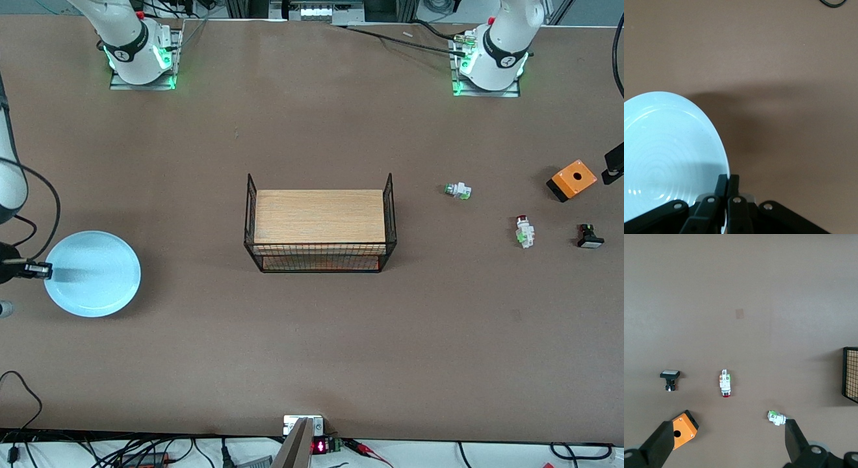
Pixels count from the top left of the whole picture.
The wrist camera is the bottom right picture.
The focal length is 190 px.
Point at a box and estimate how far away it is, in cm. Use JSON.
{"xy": [682, 429], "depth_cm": 53.9}
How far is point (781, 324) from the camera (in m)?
0.587
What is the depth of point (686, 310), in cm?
57.8
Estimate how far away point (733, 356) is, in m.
0.593
